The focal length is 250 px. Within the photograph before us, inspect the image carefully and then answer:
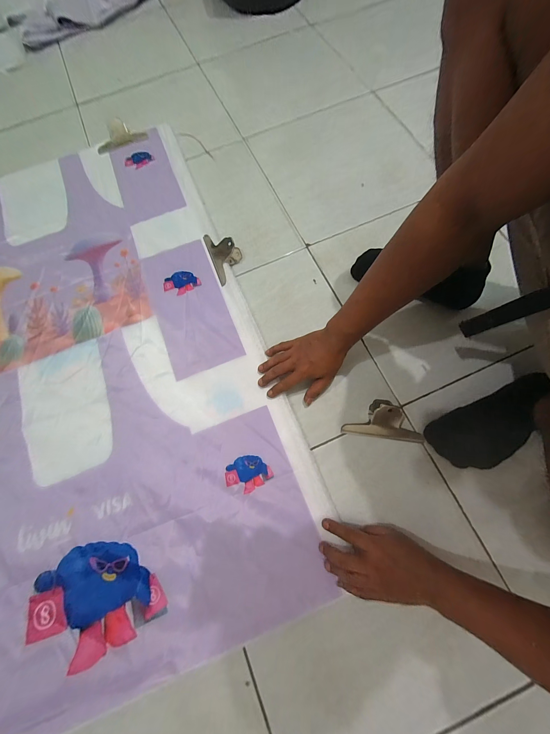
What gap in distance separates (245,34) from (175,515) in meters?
1.356

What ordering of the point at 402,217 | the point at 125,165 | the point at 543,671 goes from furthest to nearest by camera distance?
the point at 125,165
the point at 402,217
the point at 543,671

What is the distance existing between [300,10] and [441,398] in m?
1.259

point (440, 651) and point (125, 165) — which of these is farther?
point (125, 165)

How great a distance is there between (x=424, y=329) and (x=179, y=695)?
0.712 metres

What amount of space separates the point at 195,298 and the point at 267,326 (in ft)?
0.558

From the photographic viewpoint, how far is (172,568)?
1.312 feet

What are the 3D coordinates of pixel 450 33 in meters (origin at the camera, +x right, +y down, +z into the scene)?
(0.172, -0.327, 0.245)

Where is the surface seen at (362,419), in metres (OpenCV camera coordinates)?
(0.160, 0.097, 0.457)

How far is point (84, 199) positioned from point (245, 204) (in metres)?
0.397

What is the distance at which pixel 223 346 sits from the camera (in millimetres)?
497

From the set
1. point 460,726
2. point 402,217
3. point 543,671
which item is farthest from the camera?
point 402,217

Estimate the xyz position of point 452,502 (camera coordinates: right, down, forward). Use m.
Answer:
(0.291, 0.222, 0.410)

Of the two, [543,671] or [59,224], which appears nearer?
[543,671]

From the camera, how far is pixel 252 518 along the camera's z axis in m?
0.411

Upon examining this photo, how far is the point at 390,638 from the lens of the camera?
1.202 ft

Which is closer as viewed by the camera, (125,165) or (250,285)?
(250,285)

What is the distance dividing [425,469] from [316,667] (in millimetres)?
330

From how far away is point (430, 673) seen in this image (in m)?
0.352

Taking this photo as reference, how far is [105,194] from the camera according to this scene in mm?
616

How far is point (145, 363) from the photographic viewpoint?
0.496 meters

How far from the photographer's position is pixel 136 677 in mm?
348

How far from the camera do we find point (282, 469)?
1.431ft
